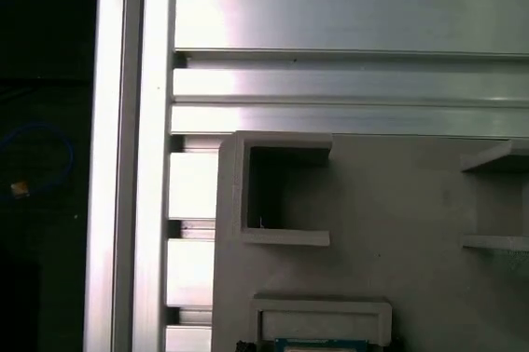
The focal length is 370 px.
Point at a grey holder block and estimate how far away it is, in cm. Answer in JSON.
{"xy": [271, 165], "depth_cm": 16.5}
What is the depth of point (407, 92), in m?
0.175
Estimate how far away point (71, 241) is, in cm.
101.5
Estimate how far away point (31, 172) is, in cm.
102.3
